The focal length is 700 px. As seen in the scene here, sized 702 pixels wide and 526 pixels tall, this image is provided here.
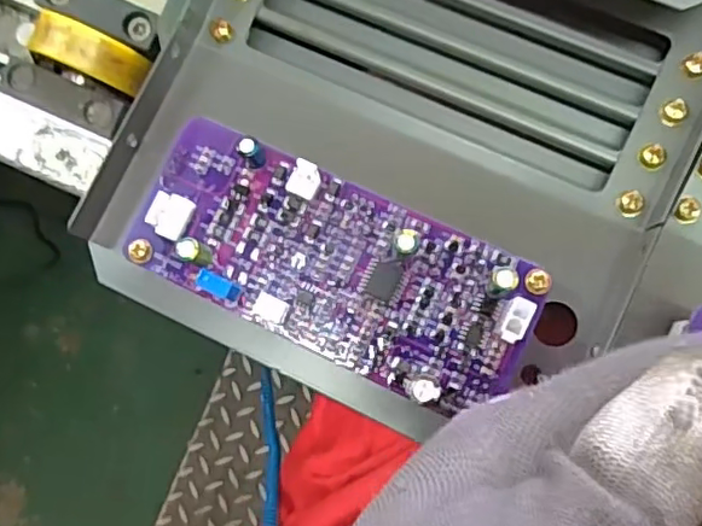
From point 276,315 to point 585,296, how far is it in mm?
90

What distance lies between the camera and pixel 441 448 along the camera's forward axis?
14.2 cm

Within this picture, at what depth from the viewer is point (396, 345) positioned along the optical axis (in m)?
0.19

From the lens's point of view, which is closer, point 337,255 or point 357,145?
point 337,255

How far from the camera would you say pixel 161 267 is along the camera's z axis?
0.20 m

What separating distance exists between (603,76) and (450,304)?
0.09m

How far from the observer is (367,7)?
22.8cm

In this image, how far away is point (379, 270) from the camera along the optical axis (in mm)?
194

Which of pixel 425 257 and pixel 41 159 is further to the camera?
pixel 41 159

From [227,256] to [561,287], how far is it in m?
0.10

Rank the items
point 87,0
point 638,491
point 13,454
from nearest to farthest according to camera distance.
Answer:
point 638,491, point 87,0, point 13,454

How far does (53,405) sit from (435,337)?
3.423ft

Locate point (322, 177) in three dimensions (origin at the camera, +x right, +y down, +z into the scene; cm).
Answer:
(-0.8, -2.4, 19.9)

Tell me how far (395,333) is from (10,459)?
1.07m

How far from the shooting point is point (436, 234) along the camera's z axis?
194 millimetres

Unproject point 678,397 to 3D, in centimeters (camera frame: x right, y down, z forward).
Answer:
(5.7, 2.4, 12.3)

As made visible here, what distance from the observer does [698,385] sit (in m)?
0.12

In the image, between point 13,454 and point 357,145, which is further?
point 13,454

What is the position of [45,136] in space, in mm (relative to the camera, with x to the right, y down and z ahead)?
(-109, -45, 245)

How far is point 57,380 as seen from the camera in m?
1.08

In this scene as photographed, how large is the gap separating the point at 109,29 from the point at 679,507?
25.0cm

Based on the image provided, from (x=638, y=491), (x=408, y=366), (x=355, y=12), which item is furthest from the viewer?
(x=355, y=12)

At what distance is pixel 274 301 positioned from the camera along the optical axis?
0.621 ft
